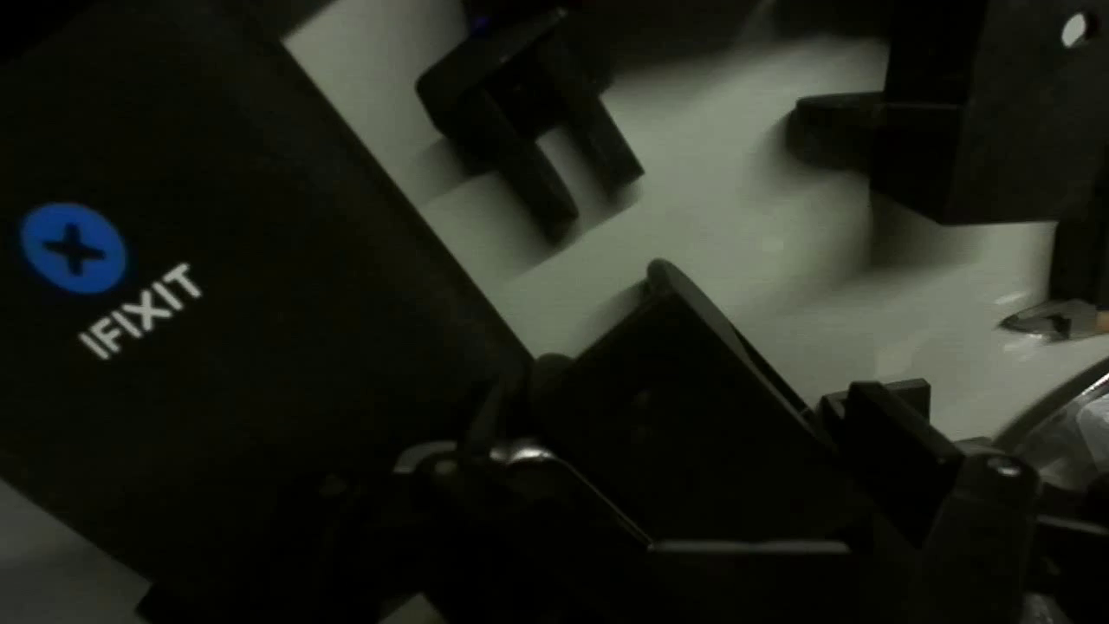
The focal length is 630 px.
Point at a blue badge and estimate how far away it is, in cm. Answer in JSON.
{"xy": [96, 229], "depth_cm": 14.4}
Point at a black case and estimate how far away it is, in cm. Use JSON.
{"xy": [259, 156], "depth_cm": 14.4}
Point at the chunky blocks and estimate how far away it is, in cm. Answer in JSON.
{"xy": [979, 164], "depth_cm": 13.6}
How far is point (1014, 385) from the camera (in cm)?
19.9
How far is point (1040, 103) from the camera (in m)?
0.131
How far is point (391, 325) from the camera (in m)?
0.165
